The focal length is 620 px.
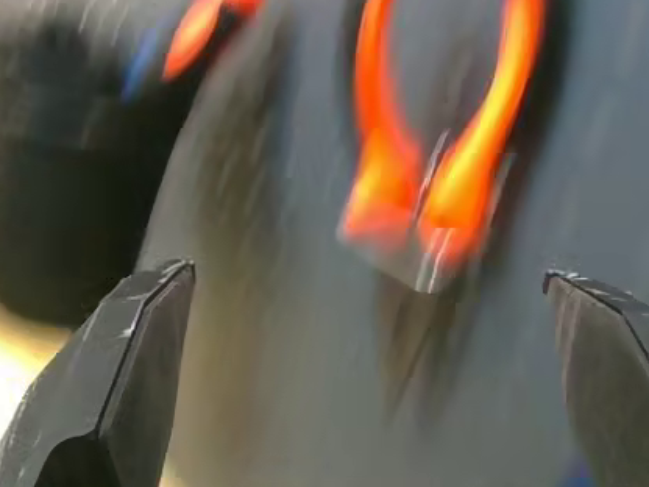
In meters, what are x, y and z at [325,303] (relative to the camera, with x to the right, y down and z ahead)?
(0.000, 0.027, 0.283)

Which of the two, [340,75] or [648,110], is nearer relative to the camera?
[648,110]

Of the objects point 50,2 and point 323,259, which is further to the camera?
point 50,2

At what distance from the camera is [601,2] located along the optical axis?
0.543 feet

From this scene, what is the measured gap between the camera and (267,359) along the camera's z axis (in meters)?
0.331

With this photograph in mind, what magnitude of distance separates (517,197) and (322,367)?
0.137 metres

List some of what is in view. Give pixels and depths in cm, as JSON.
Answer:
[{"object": "pliers", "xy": [465, 181], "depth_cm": 18.4}]

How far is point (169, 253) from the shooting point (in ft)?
1.302

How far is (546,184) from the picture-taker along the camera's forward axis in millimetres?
187

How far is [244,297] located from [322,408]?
0.077 meters

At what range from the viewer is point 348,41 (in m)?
0.240

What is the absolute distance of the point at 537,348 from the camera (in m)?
0.201

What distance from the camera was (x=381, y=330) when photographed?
25.7cm

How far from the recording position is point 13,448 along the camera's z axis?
0.075 meters

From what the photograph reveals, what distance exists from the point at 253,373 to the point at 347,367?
8.4cm

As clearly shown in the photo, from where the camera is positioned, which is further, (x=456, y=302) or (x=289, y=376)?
(x=289, y=376)

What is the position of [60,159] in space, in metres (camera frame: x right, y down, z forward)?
(-0.100, -0.032, 0.232)

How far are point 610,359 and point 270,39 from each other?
0.219m
